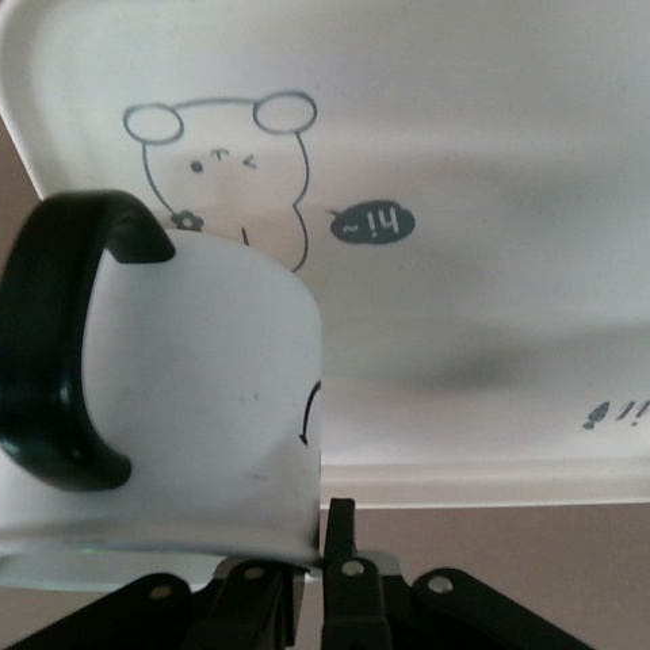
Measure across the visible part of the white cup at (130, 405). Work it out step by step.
True size ≈ 7.4 cm
Endpoints: (125, 550), (138, 201)
Size in pixels = √((138 − 125)² + (550 − 201)²) = 349 px
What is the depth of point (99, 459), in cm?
9.8
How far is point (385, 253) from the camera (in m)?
0.182
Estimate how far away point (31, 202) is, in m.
0.179
